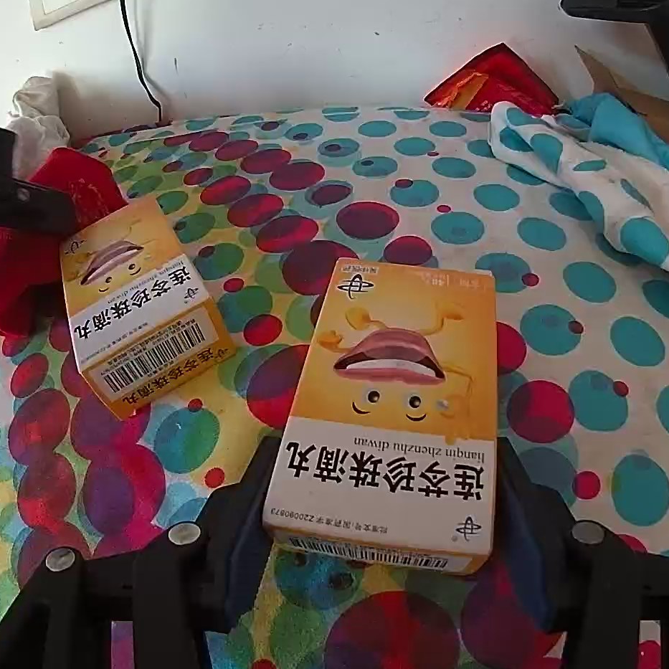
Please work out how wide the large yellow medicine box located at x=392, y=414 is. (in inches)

About 2in.

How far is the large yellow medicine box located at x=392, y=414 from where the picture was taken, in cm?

About 10cm.

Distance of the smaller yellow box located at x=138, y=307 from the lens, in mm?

About 119mm.

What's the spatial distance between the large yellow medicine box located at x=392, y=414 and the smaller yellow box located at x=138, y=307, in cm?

About 8cm.

